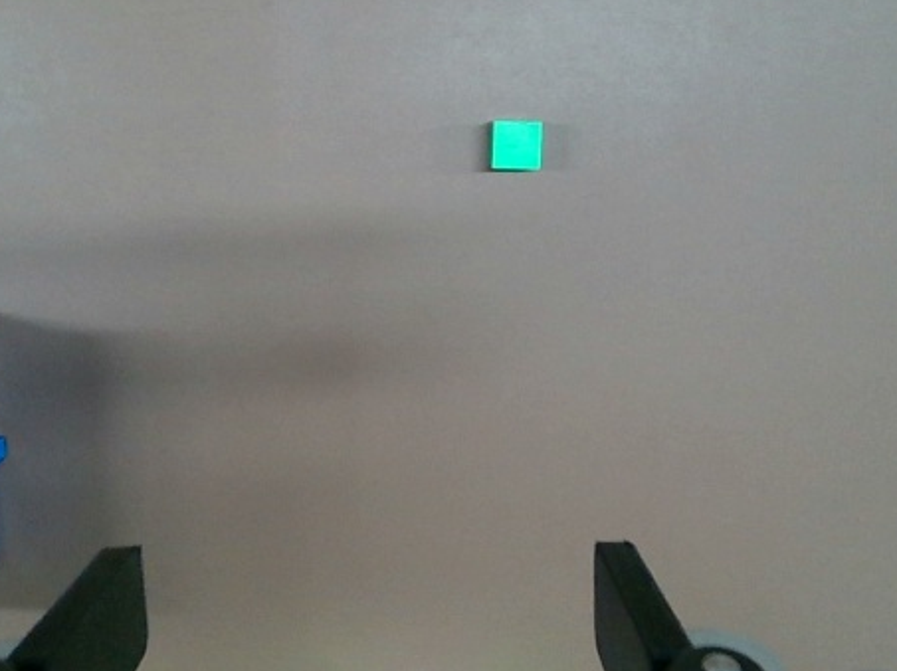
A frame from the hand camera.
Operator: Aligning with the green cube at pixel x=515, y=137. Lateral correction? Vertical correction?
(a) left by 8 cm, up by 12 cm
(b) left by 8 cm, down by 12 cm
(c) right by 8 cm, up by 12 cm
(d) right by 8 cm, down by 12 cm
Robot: (c)
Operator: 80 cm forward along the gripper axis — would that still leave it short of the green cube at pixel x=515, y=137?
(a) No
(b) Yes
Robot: (a)
